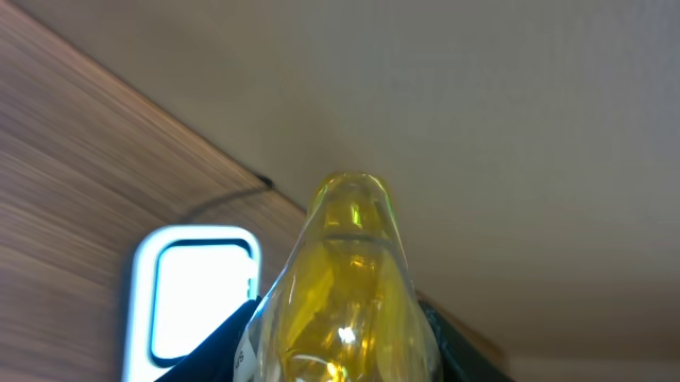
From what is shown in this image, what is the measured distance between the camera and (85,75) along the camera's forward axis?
0.990ft

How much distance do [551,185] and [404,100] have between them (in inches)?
6.43

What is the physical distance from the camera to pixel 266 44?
0.861ft

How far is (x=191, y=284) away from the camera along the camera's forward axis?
235mm

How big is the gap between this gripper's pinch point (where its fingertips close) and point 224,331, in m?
0.033

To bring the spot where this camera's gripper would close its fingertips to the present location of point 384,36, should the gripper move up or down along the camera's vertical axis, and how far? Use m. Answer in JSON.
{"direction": "up", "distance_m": 0.142}

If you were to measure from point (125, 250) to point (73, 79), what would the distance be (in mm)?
156

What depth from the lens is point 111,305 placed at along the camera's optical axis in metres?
0.266

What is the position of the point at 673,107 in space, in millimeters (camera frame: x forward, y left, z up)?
(233, -230, 57)

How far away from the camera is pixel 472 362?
61 mm

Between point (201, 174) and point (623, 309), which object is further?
point (623, 309)

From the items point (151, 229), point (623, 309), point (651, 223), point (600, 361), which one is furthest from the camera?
point (600, 361)

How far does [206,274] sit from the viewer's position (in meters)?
0.243

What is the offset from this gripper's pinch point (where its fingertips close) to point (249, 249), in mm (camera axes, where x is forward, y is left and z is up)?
(171, 67, -11)

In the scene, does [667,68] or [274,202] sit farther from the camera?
[274,202]

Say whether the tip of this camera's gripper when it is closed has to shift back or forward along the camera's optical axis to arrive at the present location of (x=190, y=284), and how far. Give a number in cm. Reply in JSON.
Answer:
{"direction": "forward", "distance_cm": 14.0}

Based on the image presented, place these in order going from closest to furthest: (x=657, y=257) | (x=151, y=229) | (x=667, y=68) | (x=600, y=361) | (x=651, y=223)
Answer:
1. (x=667, y=68)
2. (x=151, y=229)
3. (x=651, y=223)
4. (x=657, y=257)
5. (x=600, y=361)

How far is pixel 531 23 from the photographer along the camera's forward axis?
0.212 meters

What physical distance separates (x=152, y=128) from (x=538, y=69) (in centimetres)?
33.1

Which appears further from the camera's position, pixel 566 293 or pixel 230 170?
pixel 566 293

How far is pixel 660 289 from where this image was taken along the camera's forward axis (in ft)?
1.338

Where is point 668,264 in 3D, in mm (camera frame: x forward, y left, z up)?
(368, -358, -80)

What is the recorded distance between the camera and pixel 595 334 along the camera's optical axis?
1.805ft

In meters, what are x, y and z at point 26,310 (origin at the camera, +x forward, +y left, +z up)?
(0.232, 0.211, -0.081)

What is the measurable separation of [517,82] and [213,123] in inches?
10.80

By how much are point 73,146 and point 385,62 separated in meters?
0.259

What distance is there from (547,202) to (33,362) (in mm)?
434
